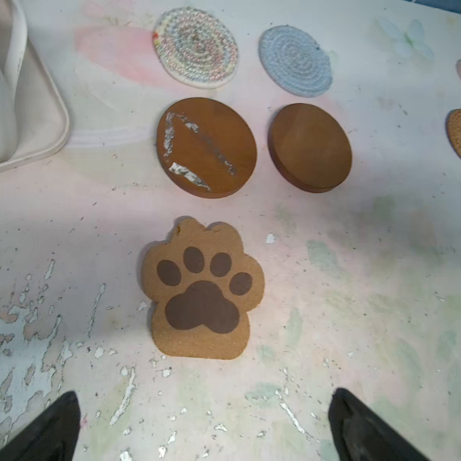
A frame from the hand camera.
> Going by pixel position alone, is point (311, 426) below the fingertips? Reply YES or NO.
YES.
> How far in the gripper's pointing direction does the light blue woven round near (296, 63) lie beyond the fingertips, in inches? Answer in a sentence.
Along the gripper's pointing direction, the light blue woven round near (296, 63) lies ahead of the fingertips by 13.8 in.
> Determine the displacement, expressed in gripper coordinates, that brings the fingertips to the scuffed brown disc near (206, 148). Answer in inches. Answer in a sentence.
Move 0.2 in to the right, 2.2 in up and 8.9 in forward.
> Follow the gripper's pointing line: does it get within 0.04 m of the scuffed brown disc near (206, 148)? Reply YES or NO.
NO
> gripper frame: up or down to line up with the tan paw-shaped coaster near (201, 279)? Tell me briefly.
Move the gripper down.
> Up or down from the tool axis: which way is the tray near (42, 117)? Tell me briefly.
Move up.
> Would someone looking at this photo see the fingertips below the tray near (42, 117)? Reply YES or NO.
YES.
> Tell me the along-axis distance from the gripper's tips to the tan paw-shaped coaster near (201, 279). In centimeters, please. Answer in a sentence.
The remaining forward travel before the fingers are even with the tan paw-shaped coaster near (201, 279) is 14.3 cm.
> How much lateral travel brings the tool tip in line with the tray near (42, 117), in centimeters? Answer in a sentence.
Measured left/right from the fingertips, the tray near (42, 117) sits 14.7 cm to the left.
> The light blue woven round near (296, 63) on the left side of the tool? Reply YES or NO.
NO
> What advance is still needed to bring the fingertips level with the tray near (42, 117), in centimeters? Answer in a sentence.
Along the gripper's pointing direction, the tray near (42, 117) lies ahead of the fingertips by 20.7 cm.
